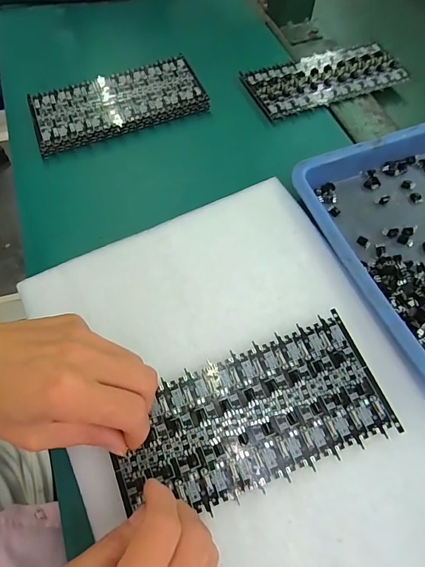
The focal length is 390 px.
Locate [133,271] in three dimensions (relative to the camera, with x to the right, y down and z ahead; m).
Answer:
(-0.058, -0.009, 0.287)

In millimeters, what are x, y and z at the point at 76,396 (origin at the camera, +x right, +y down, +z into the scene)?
(-63, 52, 176)

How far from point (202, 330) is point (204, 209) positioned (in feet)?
0.341

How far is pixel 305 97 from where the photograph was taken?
0.399 metres

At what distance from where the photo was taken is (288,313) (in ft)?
0.863

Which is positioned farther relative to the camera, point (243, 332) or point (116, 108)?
point (116, 108)

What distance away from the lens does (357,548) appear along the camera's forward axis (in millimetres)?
203

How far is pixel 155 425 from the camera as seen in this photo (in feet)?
0.754

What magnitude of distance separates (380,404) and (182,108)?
31.4 cm

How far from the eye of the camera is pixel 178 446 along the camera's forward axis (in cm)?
22.5

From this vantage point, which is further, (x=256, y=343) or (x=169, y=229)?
(x=169, y=229)

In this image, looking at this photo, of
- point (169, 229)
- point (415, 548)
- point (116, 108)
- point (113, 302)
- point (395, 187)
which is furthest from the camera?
point (116, 108)

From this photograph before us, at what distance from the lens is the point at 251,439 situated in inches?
8.91

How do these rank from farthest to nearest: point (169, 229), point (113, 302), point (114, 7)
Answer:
point (114, 7)
point (169, 229)
point (113, 302)

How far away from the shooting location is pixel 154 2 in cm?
52.3

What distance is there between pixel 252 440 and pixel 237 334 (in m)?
0.067

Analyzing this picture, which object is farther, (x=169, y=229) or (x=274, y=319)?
(x=169, y=229)

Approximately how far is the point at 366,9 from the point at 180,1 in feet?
0.809

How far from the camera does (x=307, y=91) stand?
1.325 ft

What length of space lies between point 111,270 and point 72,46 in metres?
0.385

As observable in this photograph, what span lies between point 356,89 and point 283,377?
32.0 cm

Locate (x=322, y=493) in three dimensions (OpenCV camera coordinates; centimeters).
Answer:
(6.1, 11.7, 21.5)

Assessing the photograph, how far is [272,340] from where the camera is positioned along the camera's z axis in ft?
0.830
